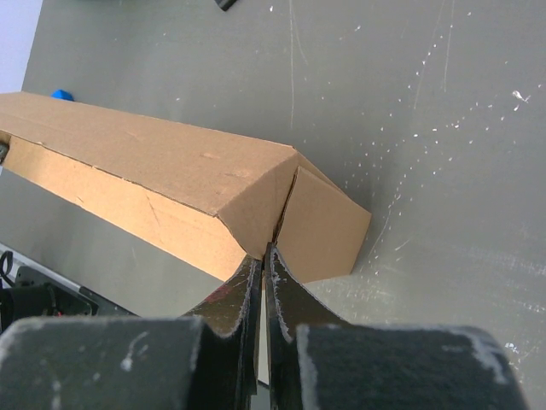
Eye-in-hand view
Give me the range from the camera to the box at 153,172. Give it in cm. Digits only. 15.8
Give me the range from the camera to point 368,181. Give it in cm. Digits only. 31.5
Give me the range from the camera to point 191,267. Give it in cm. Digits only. 39.9
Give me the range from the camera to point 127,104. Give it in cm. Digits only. 48.3
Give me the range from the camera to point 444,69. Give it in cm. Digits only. 29.5
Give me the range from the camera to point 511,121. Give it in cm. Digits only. 26.8
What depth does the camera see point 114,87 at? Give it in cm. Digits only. 50.1
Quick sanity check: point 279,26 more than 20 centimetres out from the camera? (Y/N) Y
